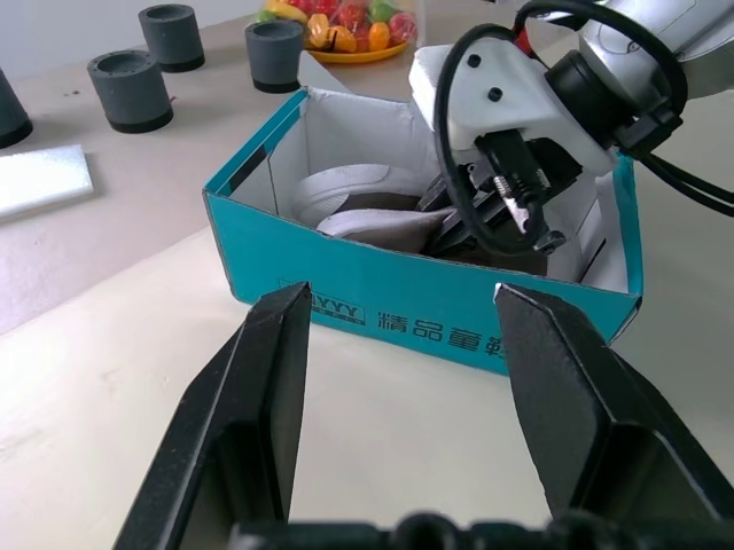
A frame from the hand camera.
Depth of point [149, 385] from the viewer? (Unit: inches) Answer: 9.0 inches
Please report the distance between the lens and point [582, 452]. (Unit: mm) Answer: 65 millimeters
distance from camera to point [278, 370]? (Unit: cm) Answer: 6.6 centimeters
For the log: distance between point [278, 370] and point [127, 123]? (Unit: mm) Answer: 393 millimeters
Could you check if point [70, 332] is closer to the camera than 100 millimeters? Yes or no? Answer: No
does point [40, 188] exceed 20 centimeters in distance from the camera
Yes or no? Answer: Yes
